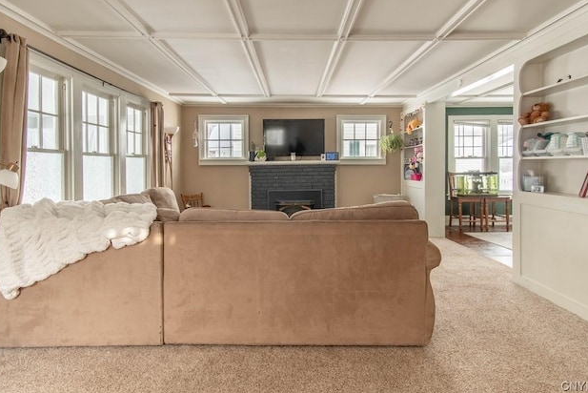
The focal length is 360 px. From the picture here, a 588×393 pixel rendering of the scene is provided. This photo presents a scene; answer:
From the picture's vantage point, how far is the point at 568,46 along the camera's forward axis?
3.09m

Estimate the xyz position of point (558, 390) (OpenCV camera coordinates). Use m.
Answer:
(1.36, 0.99, 1.87)

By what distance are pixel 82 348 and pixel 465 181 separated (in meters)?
6.77

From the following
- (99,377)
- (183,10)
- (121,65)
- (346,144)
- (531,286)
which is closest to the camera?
(99,377)

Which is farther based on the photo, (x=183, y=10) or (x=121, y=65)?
(x=121, y=65)

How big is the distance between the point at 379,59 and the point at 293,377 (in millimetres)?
3555

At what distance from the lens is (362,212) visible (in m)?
2.37

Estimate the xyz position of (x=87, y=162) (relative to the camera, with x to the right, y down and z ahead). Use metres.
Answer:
(-2.32, -0.38, 4.08)

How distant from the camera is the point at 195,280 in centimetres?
229

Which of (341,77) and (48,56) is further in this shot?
(341,77)

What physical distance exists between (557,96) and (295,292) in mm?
3043

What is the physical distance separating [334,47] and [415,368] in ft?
10.0

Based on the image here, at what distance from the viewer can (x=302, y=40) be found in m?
3.54

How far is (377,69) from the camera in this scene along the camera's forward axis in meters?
4.62

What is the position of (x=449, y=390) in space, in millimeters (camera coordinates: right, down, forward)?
(791, 987, 1854)

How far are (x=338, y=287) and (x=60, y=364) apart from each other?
1695 mm

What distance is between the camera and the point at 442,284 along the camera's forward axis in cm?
362

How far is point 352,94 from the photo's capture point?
20.3 feet

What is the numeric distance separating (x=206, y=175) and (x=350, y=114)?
3102mm

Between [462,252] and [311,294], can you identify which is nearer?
[311,294]

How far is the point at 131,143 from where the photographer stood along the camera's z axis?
517 cm

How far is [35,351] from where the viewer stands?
2273 mm

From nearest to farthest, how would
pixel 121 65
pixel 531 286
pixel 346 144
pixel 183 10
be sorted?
pixel 183 10 → pixel 531 286 → pixel 121 65 → pixel 346 144
